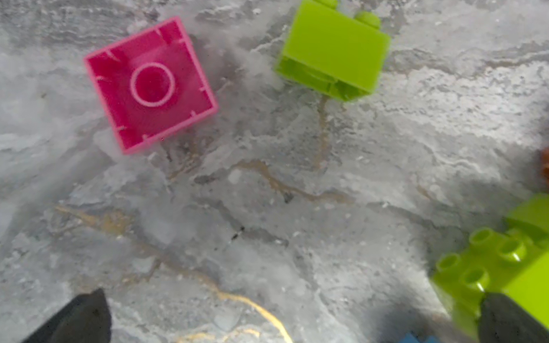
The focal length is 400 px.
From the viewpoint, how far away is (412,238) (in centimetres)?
15.9

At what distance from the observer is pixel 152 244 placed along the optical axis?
15.0cm

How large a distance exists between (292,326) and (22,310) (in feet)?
0.302

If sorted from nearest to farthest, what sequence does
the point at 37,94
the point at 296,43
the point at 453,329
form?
the point at 296,43, the point at 37,94, the point at 453,329

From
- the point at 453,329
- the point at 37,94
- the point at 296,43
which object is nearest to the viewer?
the point at 296,43

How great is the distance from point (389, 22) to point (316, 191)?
0.231 ft

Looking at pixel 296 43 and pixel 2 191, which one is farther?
pixel 2 191

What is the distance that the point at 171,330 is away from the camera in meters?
0.153

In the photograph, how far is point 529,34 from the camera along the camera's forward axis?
15.9 centimetres

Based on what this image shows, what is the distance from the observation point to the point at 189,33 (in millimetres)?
146

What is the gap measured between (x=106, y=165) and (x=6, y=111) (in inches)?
1.51

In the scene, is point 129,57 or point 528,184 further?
point 528,184

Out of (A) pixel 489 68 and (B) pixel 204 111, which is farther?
(A) pixel 489 68

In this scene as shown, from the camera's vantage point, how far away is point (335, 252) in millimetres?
156

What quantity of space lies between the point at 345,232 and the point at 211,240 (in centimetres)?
5.0

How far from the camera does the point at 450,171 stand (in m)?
0.159

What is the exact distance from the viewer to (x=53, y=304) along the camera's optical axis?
0.148 metres

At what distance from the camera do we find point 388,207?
0.516 ft

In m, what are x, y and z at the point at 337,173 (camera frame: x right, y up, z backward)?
(0.025, 0.000, -0.155)

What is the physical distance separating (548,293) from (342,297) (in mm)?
68

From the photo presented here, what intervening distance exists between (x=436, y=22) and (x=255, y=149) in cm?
9.0

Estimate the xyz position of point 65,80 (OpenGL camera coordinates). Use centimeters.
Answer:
(-7.5, 3.2, -14.3)

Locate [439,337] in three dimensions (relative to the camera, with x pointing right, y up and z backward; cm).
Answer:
(6.4, -5.8, -16.2)
